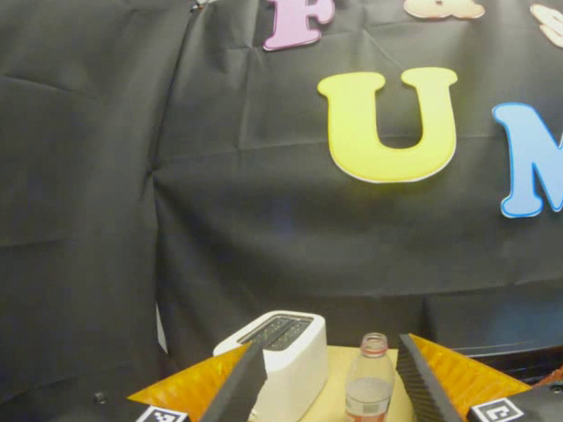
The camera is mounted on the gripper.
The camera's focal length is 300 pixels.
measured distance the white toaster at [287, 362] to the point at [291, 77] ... 0.771 meters.
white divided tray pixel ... Not in frame.
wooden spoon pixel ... Not in frame.
